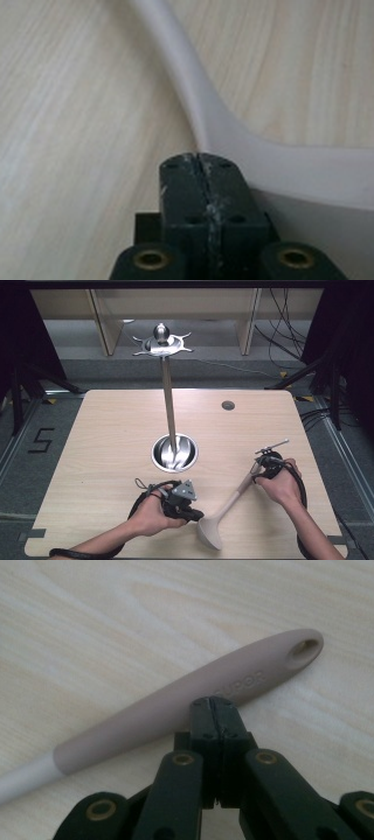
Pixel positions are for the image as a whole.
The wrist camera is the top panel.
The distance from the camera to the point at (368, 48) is 20.1 cm.
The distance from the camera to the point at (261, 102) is 17.2 cm.
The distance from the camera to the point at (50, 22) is 16.3 cm.
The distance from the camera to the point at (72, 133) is 14.5 cm.
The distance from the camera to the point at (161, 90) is 16.2 cm.
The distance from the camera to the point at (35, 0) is 16.6 cm.
